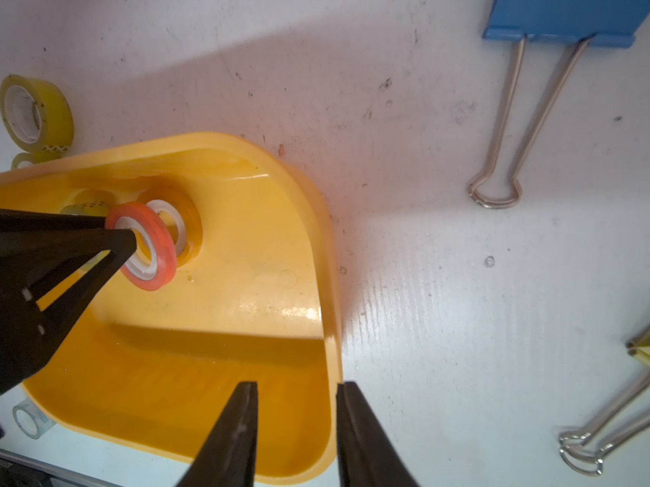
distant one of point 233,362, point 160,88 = Point 233,362
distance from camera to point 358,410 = 3.1 inches
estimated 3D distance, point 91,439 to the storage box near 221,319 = 10.8 inches
